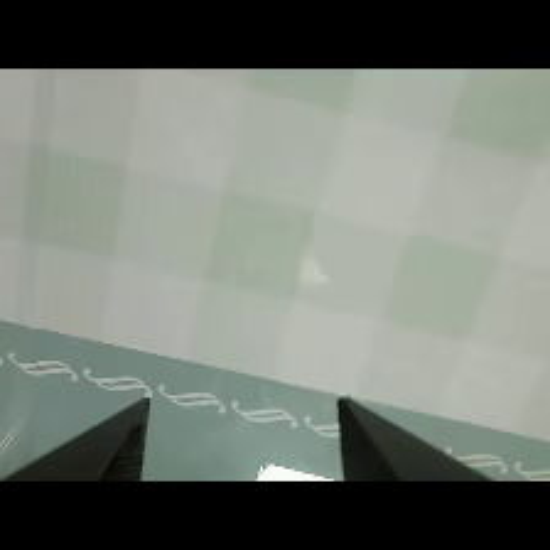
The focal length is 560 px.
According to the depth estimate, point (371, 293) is 25.2 cm from the camera.
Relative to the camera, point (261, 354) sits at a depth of 26.4 cm.
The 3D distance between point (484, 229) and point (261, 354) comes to 11.2 cm.
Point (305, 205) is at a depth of 23.8 cm.
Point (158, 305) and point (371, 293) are 9.6 cm apart.
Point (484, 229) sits 24.1 cm from the camera.
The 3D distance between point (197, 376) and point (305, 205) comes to 9.5 cm.
